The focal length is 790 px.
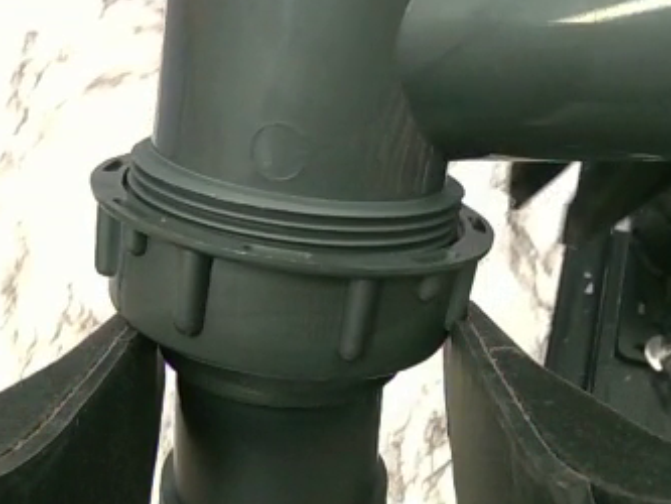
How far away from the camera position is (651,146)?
11.3 centimetres

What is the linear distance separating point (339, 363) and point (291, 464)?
0.024 meters

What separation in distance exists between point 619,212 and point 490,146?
0.073 meters

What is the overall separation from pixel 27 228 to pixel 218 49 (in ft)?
1.850

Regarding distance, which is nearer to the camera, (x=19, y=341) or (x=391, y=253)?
(x=391, y=253)

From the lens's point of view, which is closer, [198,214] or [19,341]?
[198,214]

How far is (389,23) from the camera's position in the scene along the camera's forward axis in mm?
109

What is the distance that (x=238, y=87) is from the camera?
0.112m

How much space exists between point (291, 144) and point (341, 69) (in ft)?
0.042

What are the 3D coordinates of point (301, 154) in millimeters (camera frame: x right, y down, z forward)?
(-5, -14, 113)

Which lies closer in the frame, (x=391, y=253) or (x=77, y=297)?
(x=391, y=253)

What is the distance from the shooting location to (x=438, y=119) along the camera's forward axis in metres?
0.115

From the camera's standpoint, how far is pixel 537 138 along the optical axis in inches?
4.52

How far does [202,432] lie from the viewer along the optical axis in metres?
0.133

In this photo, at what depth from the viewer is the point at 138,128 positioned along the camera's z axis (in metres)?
0.678

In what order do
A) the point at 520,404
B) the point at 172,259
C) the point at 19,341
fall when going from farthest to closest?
1. the point at 19,341
2. the point at 172,259
3. the point at 520,404

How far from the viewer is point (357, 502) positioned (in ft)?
0.473

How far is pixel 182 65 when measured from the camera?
11.8cm

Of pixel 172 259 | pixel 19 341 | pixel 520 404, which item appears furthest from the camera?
pixel 19 341

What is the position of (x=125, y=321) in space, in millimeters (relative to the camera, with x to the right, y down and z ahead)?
(-34, 11, 130)

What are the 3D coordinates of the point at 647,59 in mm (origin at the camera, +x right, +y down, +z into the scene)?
(41, -26, 103)

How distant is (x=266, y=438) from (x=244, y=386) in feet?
0.036

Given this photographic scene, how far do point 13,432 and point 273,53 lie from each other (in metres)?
0.058
